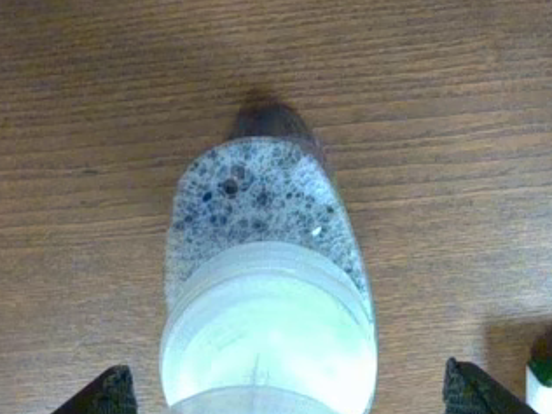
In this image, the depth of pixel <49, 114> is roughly 8.9 inches.
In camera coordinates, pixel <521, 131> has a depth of 8.6 inches.
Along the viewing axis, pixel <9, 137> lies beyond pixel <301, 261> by 4.6 inches.
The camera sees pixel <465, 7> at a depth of 8.3 inches.
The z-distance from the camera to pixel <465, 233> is 9.0 inches.
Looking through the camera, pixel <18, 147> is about 9.0 inches away.
